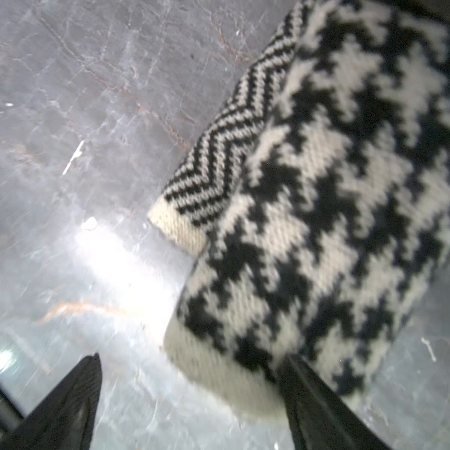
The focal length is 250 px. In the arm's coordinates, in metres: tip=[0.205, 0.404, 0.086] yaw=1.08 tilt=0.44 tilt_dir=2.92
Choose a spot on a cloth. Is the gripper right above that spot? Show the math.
Cloth: pixel (402, 110)
Spot straight below the gripper: (207, 299)
Gap right in the picture ≈ 0.080 m
Gap up in the picture ≈ 0.093 m
Picture right, in the arm's axes = (cos(yaw), sin(yaw)) = (cos(1.08), sin(1.08)) = (0.471, 0.882)
Picture up, in the arm's axes = (-sin(yaw), cos(yaw)) = (-0.882, 0.471)
Move = gap right · picture right + gap up · picture up = 0.080 · (0.471, 0.882) + 0.093 · (-0.882, 0.471) = (-0.044, 0.114) m
Goal = tip + move = (0.205, 0.404) + (-0.044, 0.114) = (0.161, 0.518) m
Length of the move = √((-0.044)² + 0.114²) = 0.122 m
Lined up (within 0.02 m)? 0.122 ≥ 0.02, so no
